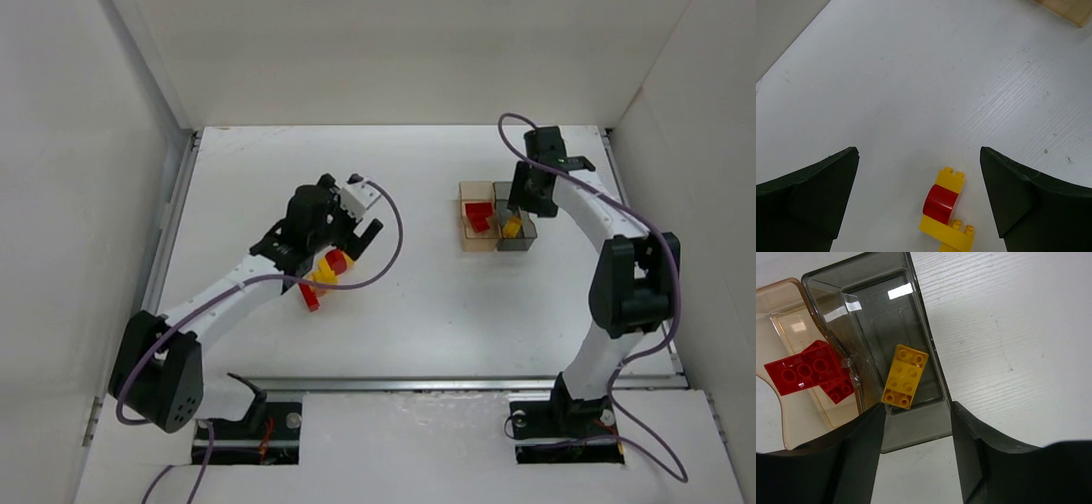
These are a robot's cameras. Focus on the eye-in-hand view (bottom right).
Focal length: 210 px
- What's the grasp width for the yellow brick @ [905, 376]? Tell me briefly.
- About 3.1 cm across.
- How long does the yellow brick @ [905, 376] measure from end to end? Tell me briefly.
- Around 6.0 cm, longest side.
